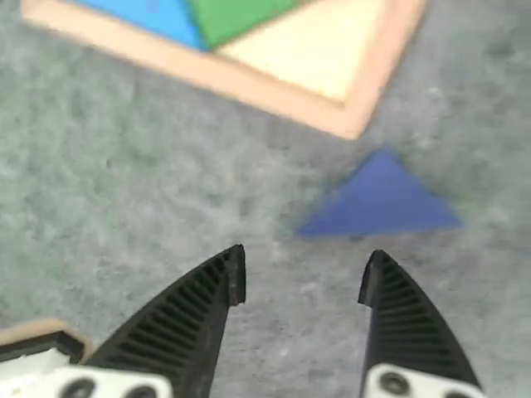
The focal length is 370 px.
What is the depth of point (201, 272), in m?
0.113
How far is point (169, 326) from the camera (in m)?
0.091
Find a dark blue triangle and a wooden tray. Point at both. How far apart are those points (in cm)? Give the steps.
Dark blue triangle: pixel (377, 203), depth: about 15.7 cm
Wooden tray: pixel (265, 94), depth: about 13.8 cm
Difference across the image: about 6.1 cm
Depth difference = 15.7 - 13.8 = 1.9 cm
Straight-line distance = sqrt(difference across the image^2 + depth difference^2) = sqrt(6.1^2 + 1.9^2) = 6.4 cm
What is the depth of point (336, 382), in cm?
19.5
